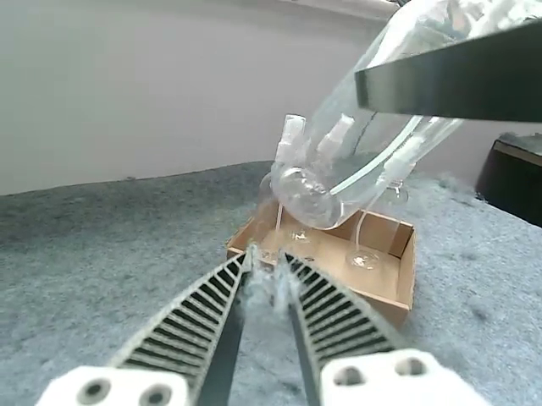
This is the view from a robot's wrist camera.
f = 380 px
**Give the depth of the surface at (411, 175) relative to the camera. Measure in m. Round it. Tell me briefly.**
About 0.68 m.

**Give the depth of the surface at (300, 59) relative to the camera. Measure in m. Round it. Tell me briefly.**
About 0.57 m.

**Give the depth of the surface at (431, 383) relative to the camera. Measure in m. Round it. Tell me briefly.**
About 0.07 m.

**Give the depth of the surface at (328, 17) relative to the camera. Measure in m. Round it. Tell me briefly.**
About 0.56 m.

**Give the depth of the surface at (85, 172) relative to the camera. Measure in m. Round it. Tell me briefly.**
About 0.46 m.

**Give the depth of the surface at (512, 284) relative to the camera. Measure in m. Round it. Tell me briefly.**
About 0.42 m.

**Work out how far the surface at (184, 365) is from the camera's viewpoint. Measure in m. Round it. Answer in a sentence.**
The surface at (184, 365) sits about 0.09 m away.

